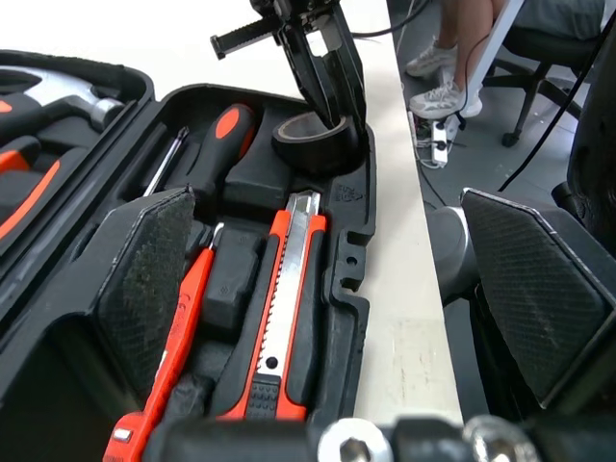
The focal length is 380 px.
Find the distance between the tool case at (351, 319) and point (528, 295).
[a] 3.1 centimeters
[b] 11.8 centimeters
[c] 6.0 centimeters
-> [b]
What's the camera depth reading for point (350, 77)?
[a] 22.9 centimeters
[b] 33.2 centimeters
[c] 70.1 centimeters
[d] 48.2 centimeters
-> [a]
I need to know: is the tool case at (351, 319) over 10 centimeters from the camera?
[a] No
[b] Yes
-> [b]
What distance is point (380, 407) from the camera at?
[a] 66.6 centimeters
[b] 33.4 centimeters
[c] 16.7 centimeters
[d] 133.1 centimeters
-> [c]
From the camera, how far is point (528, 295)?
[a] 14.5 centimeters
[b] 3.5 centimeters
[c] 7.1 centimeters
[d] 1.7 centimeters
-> [c]
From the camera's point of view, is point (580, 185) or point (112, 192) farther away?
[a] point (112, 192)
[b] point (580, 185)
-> [b]
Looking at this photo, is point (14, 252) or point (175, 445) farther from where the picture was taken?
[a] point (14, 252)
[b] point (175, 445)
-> [a]
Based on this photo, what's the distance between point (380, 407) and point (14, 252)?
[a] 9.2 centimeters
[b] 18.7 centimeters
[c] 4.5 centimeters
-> [b]
